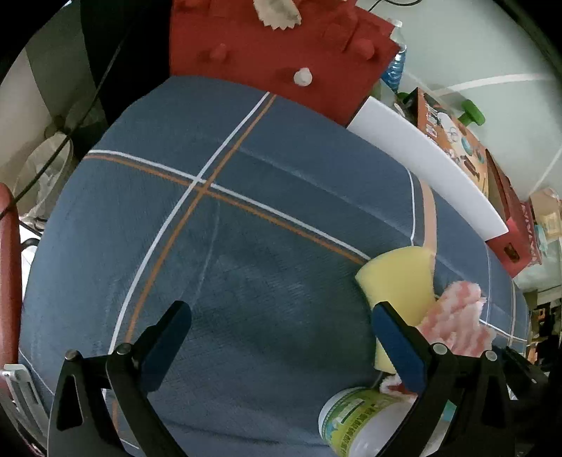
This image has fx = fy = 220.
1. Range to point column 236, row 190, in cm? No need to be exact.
15
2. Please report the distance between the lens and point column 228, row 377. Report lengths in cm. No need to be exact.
12
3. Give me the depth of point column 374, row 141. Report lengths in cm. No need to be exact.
25
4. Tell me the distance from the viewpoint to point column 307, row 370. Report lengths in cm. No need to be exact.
13
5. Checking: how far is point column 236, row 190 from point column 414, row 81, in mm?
544
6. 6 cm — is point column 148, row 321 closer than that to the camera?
No
